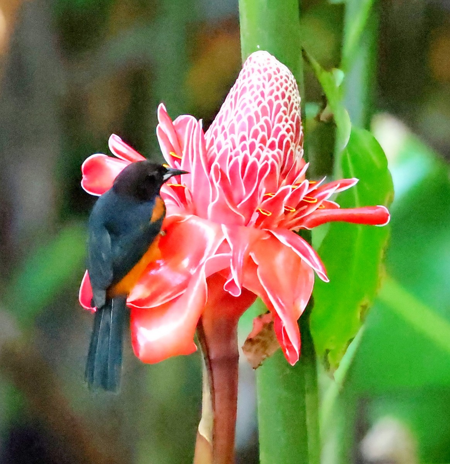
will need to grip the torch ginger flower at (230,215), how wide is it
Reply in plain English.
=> Best guess: 229 mm.
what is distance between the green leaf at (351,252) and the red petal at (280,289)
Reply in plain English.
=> The distance is about 192 mm.
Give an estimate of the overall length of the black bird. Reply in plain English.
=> My estimate is 175 mm.
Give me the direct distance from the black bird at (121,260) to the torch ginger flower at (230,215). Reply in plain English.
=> Roughly 88 mm.
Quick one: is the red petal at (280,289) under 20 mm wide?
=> No
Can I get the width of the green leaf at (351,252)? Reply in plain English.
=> Best guess: 58 mm.
